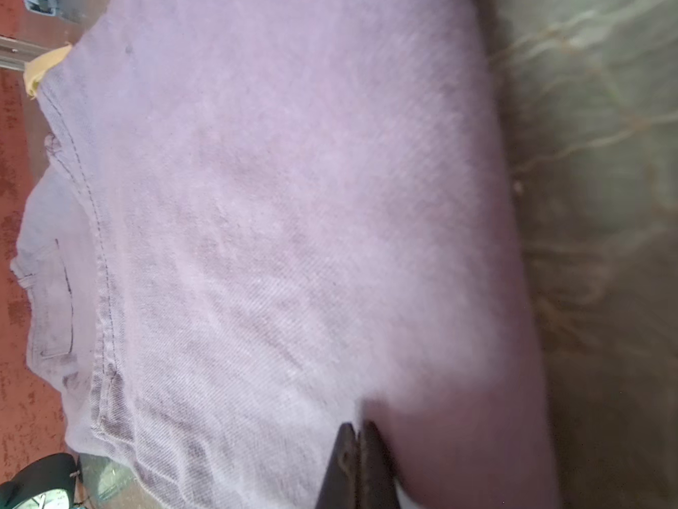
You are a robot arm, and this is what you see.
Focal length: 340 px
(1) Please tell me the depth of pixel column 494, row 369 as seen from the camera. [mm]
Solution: 71 mm
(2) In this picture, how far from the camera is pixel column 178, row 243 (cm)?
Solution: 14.1 cm
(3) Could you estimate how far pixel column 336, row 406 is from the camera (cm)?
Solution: 9.9 cm
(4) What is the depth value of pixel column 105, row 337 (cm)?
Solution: 23.5 cm
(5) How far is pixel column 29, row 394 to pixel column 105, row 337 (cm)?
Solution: 57.4 cm
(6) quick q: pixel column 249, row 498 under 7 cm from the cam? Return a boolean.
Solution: False
